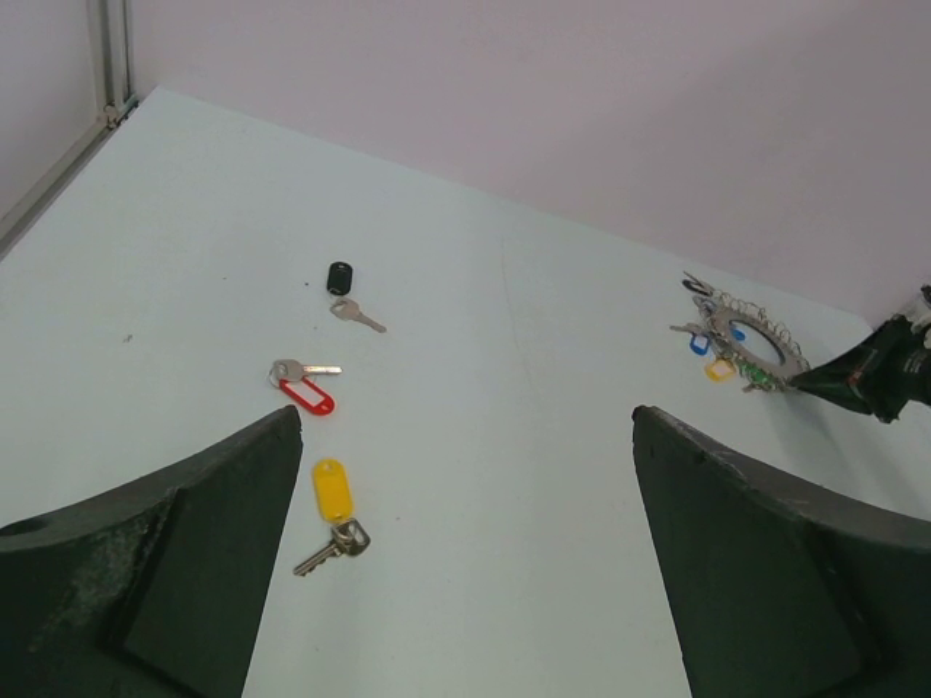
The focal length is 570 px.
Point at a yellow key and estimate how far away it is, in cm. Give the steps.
Pixel: (335, 498)
Endpoints: (324, 459), (340, 521)
Size in the image = sqrt((340 - 324)**2 + (521 - 459)**2) = 64 px
Real size ~ 4.8 cm
Distance from the camera = focal length * real size / size in the image = 570 * 4.8 / 64 = 42.8 cm
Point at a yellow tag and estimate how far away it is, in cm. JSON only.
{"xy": [722, 370], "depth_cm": 68.9}
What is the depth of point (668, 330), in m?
0.703
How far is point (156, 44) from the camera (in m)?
0.622
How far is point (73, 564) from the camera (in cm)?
6.5
